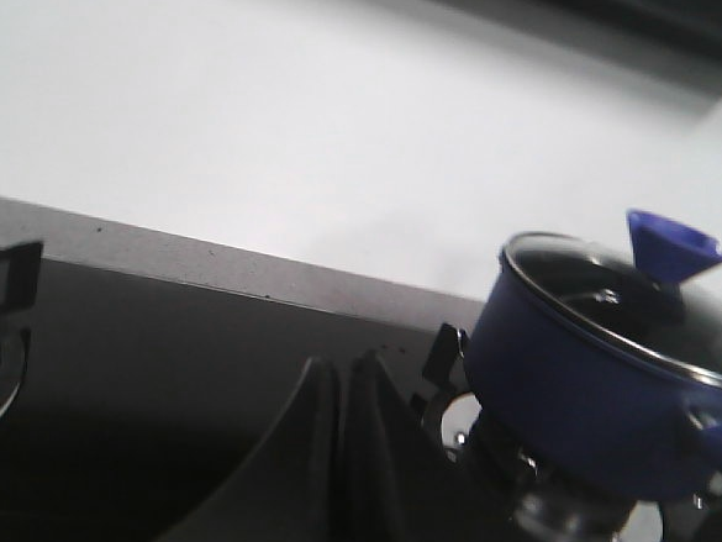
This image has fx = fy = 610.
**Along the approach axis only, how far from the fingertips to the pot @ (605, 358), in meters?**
The pot @ (605, 358) is 0.157 m ahead.

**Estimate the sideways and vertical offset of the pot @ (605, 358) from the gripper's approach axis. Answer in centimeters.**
The alignment correction needed for the pot @ (605, 358) in gripper coordinates is 12.8 cm to the right and 9.1 cm down.

